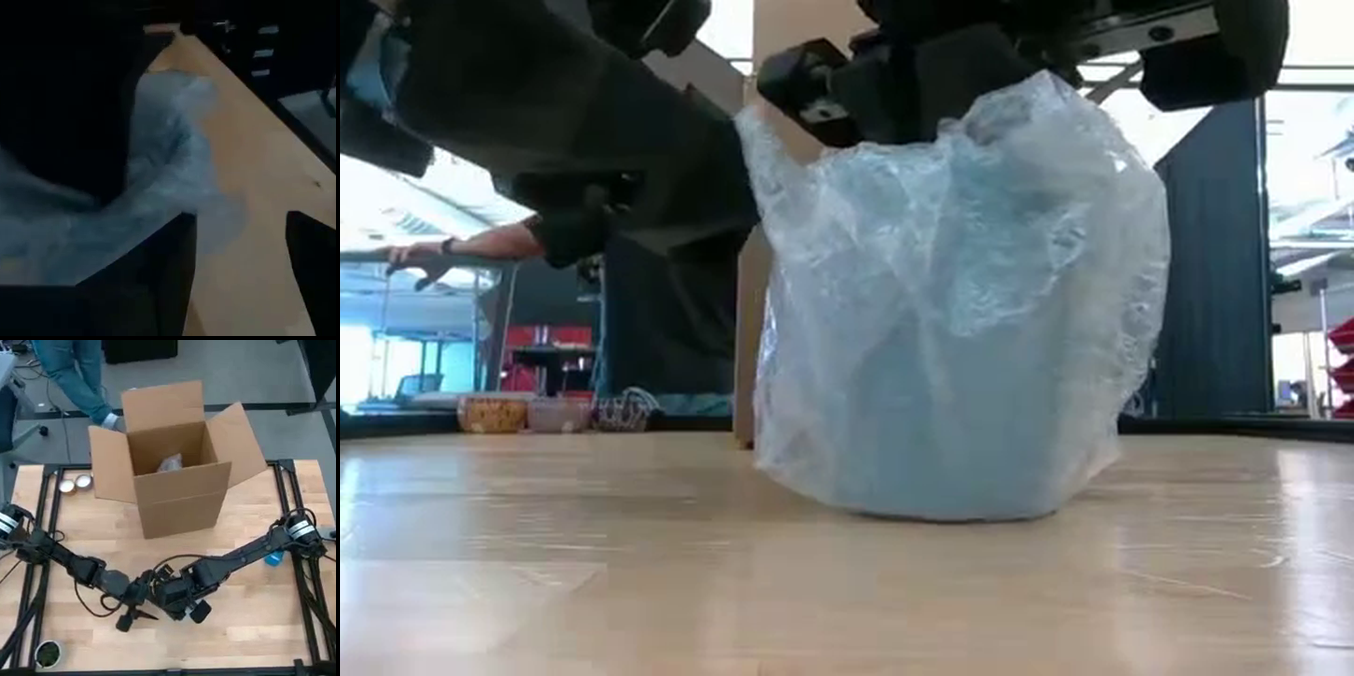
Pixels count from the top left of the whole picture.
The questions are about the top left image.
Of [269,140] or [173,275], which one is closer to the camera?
[173,275]

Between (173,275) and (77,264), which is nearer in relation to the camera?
(173,275)

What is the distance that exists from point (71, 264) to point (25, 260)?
0.029 meters

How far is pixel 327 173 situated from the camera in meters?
0.253

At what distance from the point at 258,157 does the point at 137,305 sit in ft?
0.790

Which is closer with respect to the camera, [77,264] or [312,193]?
[77,264]

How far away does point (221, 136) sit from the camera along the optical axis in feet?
0.960

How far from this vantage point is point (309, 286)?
0.266ft

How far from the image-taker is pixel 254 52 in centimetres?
58.7

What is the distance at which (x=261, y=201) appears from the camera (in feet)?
0.763

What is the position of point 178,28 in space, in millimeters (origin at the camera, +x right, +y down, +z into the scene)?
(19, -229, 499)

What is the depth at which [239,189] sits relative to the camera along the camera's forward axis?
241 mm

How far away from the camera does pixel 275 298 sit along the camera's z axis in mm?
176

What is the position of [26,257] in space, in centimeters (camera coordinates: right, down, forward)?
(-8.0, 5.1, 18.6)

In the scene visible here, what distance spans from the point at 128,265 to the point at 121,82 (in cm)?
6.5

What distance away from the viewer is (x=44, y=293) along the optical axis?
0.036m

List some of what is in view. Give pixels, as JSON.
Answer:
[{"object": "wrap", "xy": [51, 214]}]

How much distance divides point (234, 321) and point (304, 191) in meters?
0.124
